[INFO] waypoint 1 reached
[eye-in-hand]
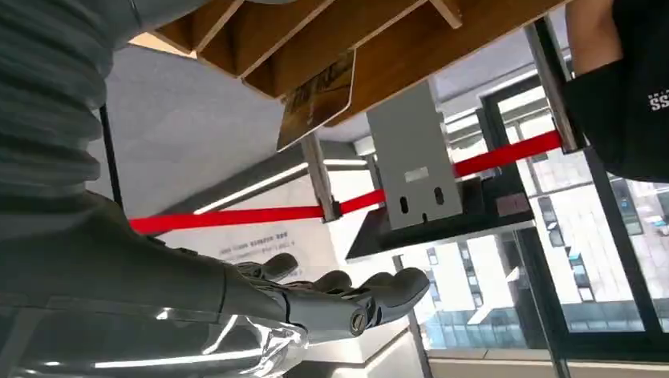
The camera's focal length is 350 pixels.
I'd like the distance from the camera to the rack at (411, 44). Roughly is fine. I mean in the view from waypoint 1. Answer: The camera is 176 mm from the rack at (411, 44).
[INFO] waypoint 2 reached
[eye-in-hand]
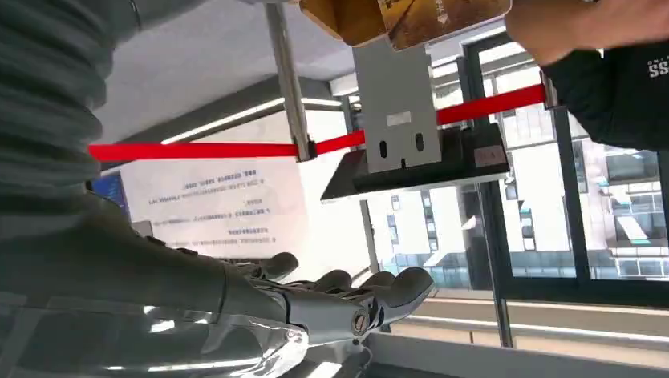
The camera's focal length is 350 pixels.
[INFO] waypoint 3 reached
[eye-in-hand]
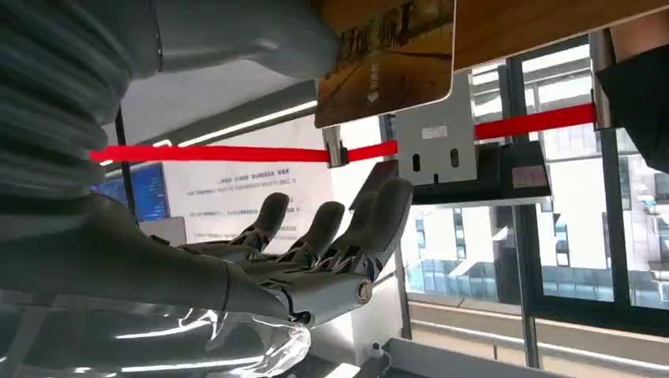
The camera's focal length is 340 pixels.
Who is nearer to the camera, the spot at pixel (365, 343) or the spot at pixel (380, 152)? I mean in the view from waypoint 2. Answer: The closer one is the spot at pixel (380, 152).
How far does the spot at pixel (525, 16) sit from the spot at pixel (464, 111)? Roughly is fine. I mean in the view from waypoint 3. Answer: About 810 mm.
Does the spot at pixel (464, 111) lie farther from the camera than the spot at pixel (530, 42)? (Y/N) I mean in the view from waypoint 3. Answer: Y
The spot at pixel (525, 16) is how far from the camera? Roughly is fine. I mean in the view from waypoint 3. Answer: I'd say 118 mm.
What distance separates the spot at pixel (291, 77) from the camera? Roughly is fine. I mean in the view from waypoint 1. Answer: 194 mm, roughly.
